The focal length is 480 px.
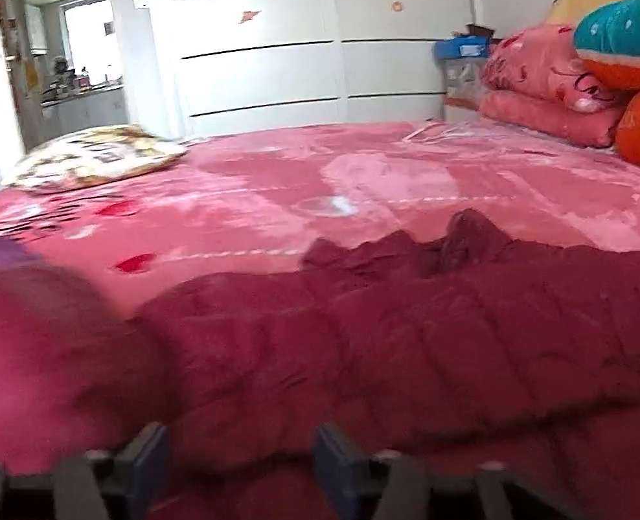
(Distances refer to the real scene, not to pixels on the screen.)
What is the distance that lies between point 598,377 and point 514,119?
1207mm

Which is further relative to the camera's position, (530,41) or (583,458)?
(530,41)

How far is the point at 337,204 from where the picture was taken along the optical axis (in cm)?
60.7

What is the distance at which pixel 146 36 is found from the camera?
208.2 centimetres

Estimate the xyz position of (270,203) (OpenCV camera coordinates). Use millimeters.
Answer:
(-63, -73, 624)

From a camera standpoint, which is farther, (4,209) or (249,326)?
(4,209)

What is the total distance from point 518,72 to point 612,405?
119.5cm

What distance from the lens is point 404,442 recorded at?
18.3cm

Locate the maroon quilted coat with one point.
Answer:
(441, 333)

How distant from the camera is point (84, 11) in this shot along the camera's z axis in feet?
9.53

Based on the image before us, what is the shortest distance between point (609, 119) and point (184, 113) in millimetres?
1726

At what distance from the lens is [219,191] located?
694 millimetres

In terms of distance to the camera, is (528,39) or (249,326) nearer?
(249,326)

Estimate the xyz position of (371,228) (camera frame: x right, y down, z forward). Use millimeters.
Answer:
(56, -34, 525)

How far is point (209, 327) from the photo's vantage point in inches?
9.75

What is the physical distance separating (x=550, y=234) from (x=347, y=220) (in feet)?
0.77

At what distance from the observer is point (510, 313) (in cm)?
24.2

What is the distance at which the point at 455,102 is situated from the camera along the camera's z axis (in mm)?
1972

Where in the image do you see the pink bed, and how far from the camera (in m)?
[280, 190], 0.682 m
